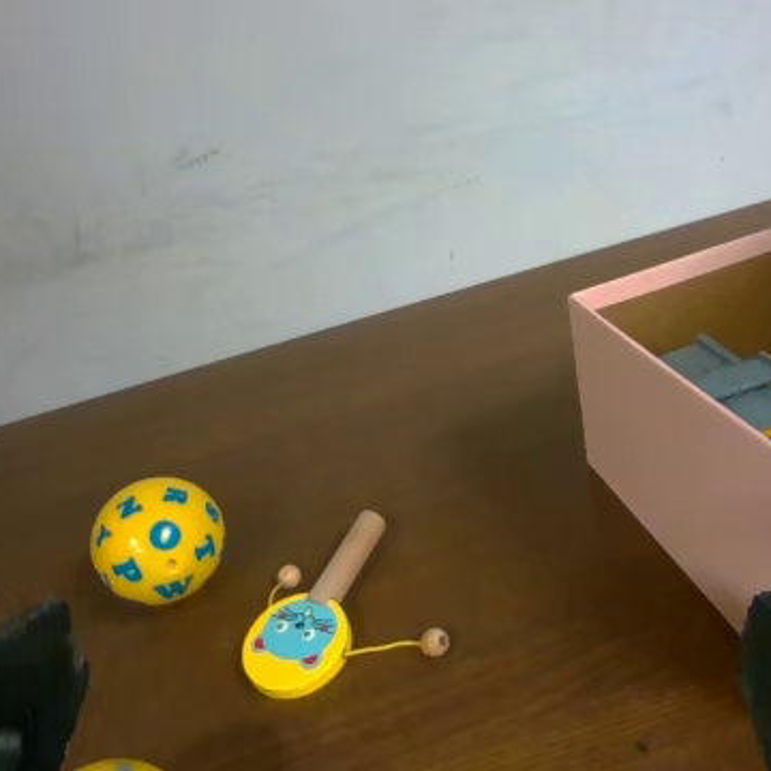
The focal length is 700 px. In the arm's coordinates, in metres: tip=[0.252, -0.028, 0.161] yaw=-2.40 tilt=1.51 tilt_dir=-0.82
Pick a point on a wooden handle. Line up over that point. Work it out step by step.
Wooden handle: at (345, 564)
Spot straight below the gripper: below the picture
Gap right in the picture ≈ -0.070 m
Gap up in the picture ≈ 0.189 m
Picture right, in the arm's axes = (cos(yaw), sin(yaw)) = (cos(-2.40), sin(-2.40)) = (-0.737, -0.675)
Picture up, in the arm's axes = (-sin(yaw), cos(yaw)) = (0.675, -0.737)
Move = gap right · picture right + gap up · picture up = -0.070 · (-0.737, -0.675) + 0.189 · (0.675, -0.737) = (0.179, -0.092) m
New position = tip + move = (0.252, -0.028) + (0.179, -0.092) = (0.431, -0.120) m
Length of the move = √(0.179² + (-0.092)²) = 0.201 m
Lined up before moving (within 0.02 m)? 0.201 ≥ 0.02, so no
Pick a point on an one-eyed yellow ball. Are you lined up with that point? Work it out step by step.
One-eyed yellow ball: at (161, 523)
Spot straight below the gripper: below the picture
Gap right in the picture ≈ -0.150 m
Gap up in the picture ≈ 0.190 m
Picture right, in the arm's axes = (cos(yaw), sin(yaw)) = (cos(-2.40), sin(-2.40)) = (-0.737, -0.675)
Picture up, in the arm's axes = (-sin(yaw), cos(yaw)) = (0.675, -0.737)
Move = gap right · picture right + gap up · picture up = -0.150 · (-0.737, -0.675) + 0.190 · (0.675, -0.737) = (0.239, -0.039) m
New position = tip + move = (0.252, -0.028) + (0.239, -0.039) = (0.491, -0.067) m
Length of the move = √(0.239² + (-0.039)²) = 0.242 m
Lined up (within 0.02 m)? 0.242 ≥ 0.02, so no
